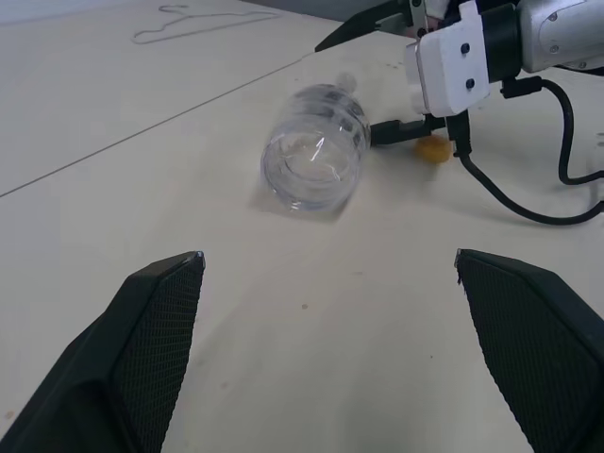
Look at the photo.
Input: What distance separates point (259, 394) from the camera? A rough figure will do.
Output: 160 mm.
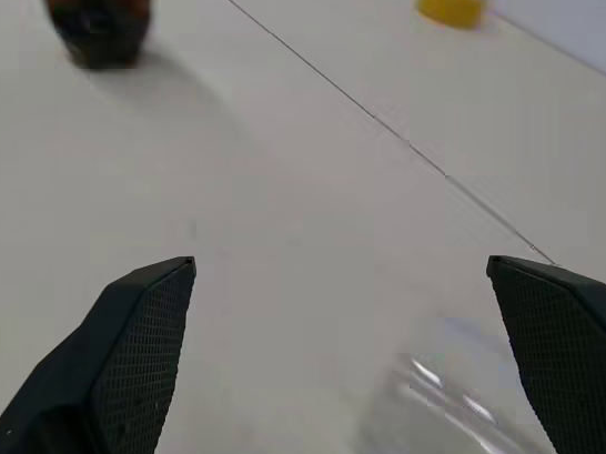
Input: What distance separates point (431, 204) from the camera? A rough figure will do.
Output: 309 mm.
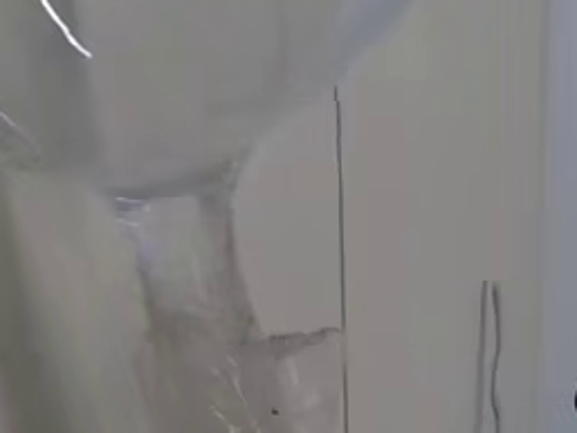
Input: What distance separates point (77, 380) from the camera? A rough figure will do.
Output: 135 mm.
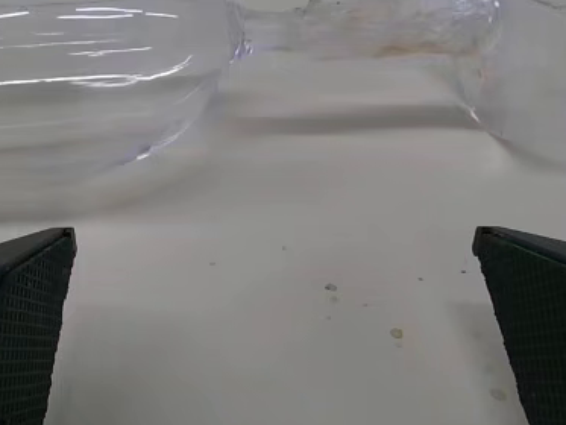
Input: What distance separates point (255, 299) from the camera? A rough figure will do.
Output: 129 mm.
